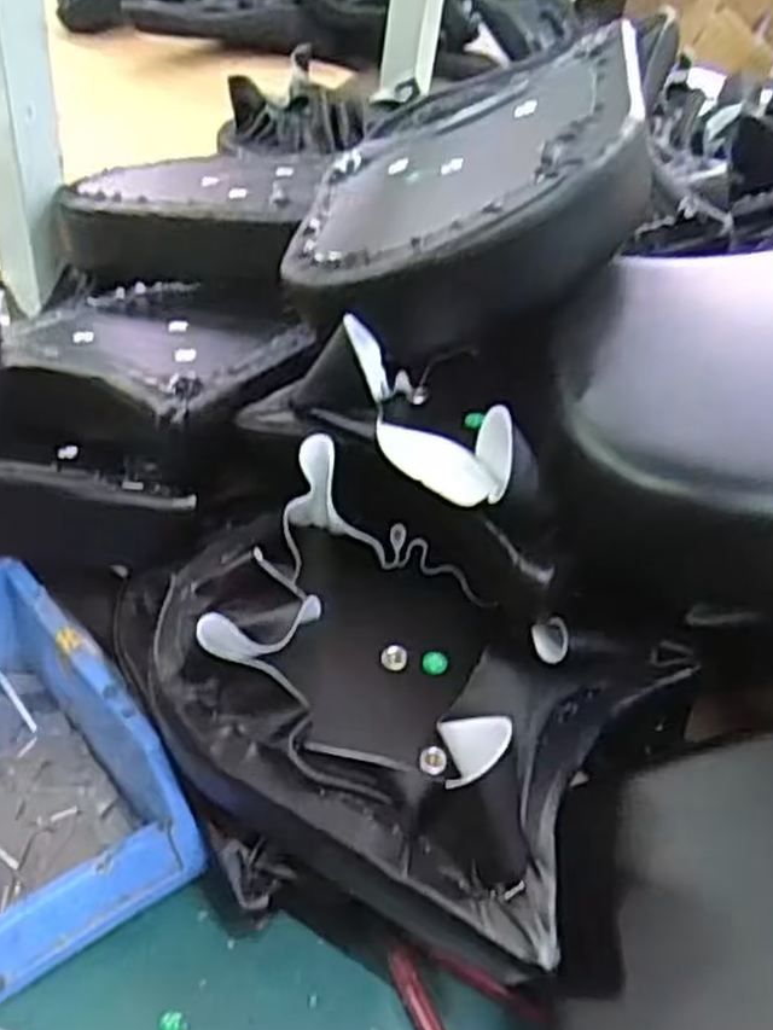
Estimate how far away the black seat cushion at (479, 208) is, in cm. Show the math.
Edges: (283, 286), (650, 135)
True size ~ 20.3 cm
Apparent size = sqrt((650 - 283)**2 + (286 - 135)**2) = 397 px
Focal length ~ 920 px
Distance from the camera = focal length * true size / apparent size = 920 * 20.3 / 397 = 47.0 cm
